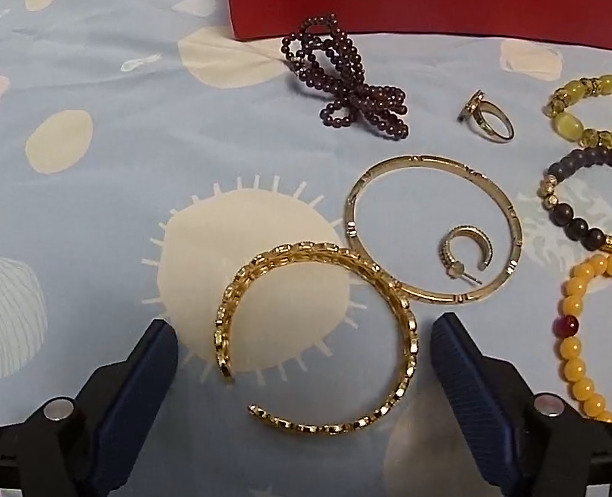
Input: Relative to the point at (459, 441), how far back does the point at (78, 269) sit, in inches? A rough figure will do.
Output: 1in
Input: Could you estimate how far the point at (406, 20) is from the camera, in inches? A rough figure will do.
Output: 7in
Input: How far is the point at (72, 21) from me, looking through this camera, in inches? A rough figure will do.
Output: 8in
